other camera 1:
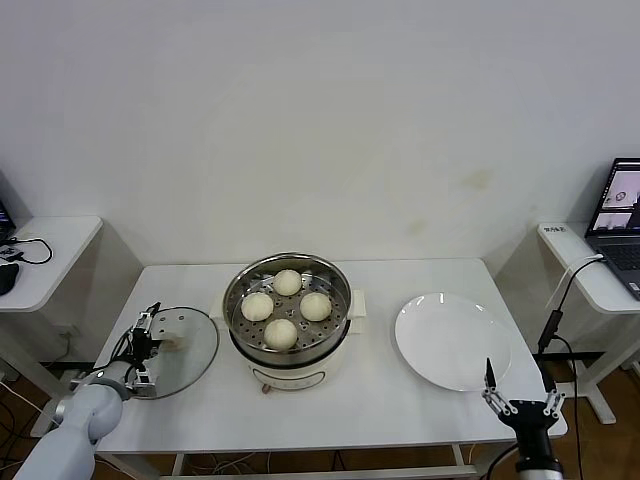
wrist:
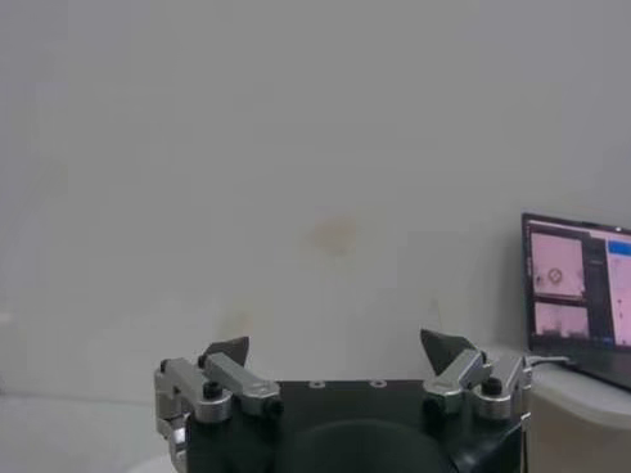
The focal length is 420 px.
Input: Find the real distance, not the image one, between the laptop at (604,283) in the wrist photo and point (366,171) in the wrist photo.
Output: 50.1 centimeters
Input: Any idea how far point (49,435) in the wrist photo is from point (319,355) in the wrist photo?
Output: 42.0 centimeters
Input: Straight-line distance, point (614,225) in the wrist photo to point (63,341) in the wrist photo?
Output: 107.3 centimeters
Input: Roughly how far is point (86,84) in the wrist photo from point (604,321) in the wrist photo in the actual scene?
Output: 101.6 centimeters
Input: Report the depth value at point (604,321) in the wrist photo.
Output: 76.7 centimeters
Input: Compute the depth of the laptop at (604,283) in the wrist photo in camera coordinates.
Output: 79.4 centimeters
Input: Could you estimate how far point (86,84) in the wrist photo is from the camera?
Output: 72.8 centimeters
